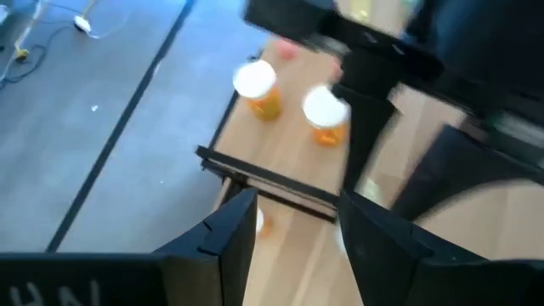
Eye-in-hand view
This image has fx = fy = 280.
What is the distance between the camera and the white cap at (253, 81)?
About 31.3 cm.

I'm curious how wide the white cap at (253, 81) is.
About 4.7 cm.

